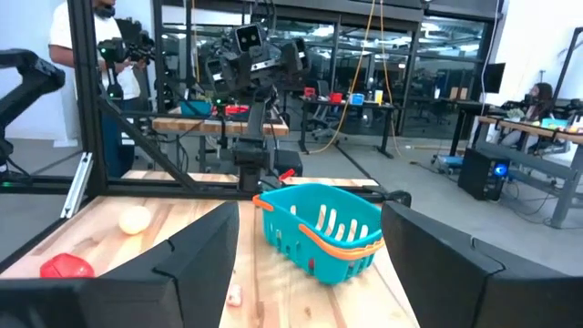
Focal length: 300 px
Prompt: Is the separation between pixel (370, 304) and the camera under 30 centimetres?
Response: no

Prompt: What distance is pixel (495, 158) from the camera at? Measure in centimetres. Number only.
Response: 318.5

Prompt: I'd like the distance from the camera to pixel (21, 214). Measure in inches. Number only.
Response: 23.2

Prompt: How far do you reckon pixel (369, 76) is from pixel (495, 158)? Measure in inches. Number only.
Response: 92.4

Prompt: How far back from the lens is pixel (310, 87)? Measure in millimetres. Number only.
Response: 4701

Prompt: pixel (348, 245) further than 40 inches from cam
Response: no

